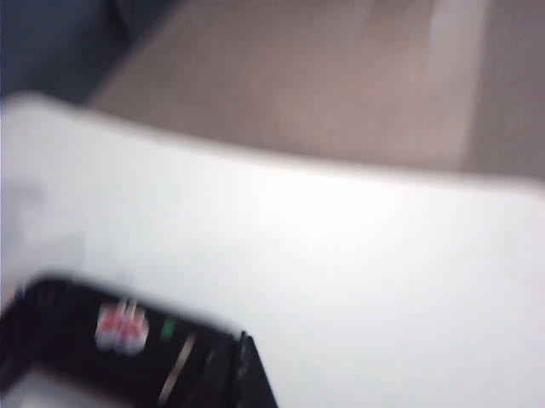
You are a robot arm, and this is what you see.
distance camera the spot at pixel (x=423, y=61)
170.0cm.

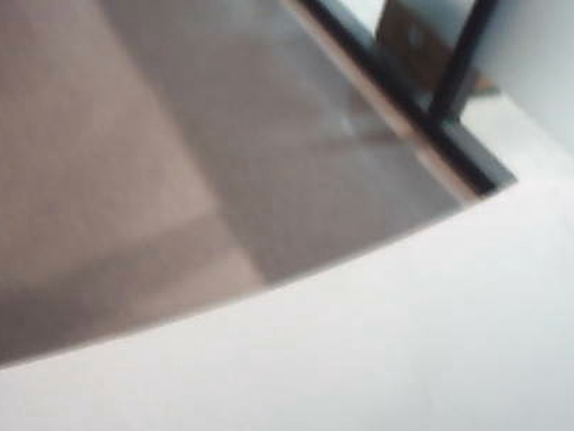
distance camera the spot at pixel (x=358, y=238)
167.9cm.

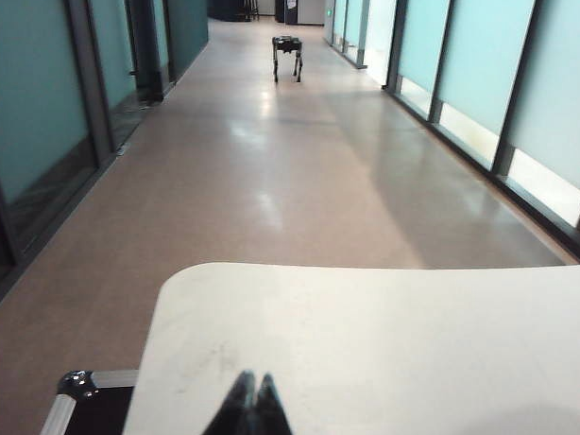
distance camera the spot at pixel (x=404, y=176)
280.4cm.

